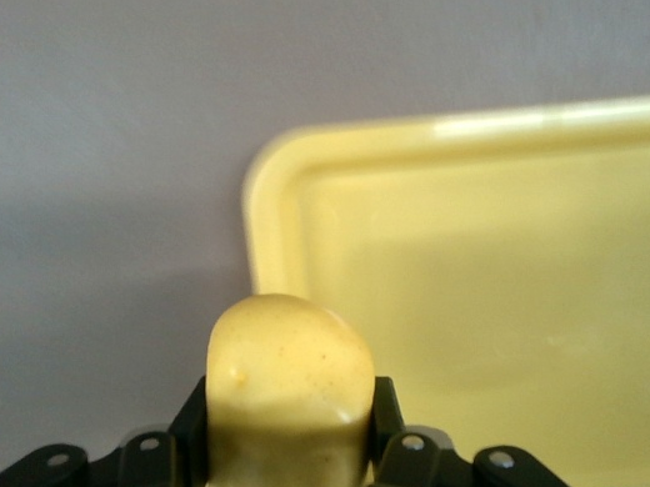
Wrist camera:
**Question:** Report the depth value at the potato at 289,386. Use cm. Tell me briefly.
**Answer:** 13 cm from the camera.

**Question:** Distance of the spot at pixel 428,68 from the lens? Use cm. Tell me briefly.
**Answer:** Estimated at 25 cm.

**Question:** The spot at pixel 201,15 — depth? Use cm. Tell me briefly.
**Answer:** Somewhere near 25 cm.

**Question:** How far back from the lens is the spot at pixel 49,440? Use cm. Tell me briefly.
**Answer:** Around 30 cm.

